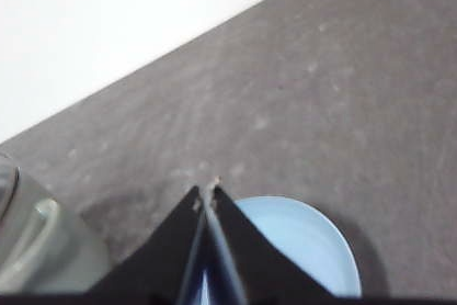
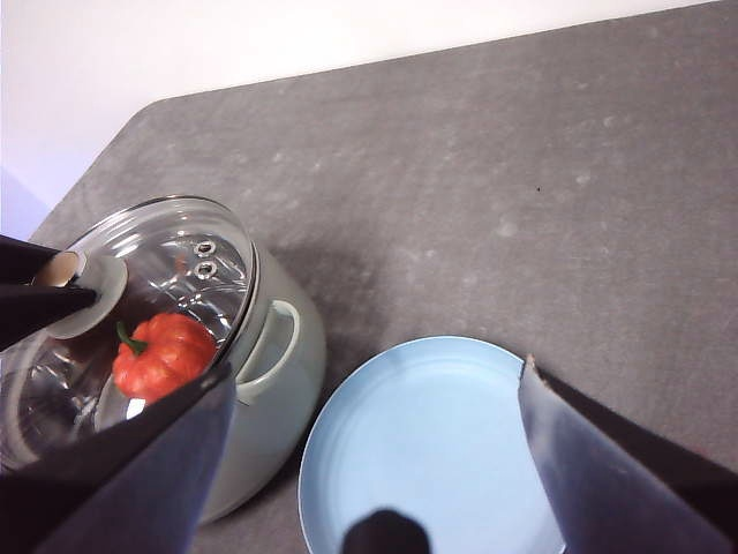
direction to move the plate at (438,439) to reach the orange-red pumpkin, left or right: left
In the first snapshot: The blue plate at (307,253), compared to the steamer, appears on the right side in the image.
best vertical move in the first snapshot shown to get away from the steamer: up
